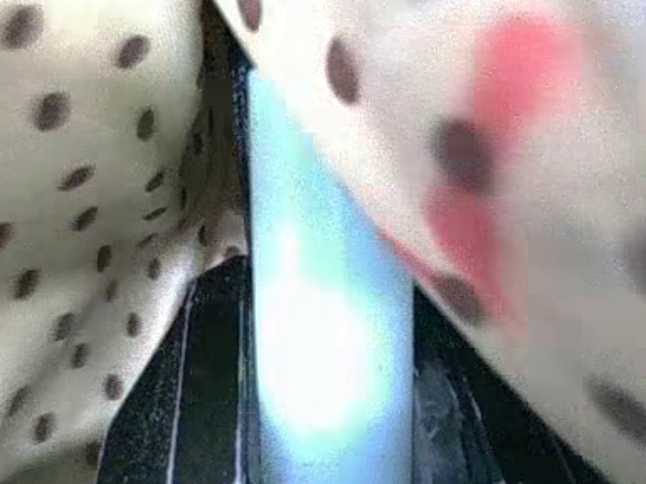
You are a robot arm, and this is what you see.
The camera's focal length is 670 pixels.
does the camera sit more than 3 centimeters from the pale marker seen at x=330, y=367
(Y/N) Y
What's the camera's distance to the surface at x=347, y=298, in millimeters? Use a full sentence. The distance from the camera to the surface at x=347, y=298 is 72 millimeters.
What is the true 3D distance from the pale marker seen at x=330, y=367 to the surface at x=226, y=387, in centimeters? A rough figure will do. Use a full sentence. The estimated distance from the surface at x=226, y=387 to the pale marker seen at x=330, y=367 is 1 centimeter.
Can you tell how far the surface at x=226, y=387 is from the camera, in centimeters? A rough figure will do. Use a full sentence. The z-distance from the camera to the surface at x=226, y=387 is 7 centimeters.
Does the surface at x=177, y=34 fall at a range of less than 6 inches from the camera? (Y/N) Y
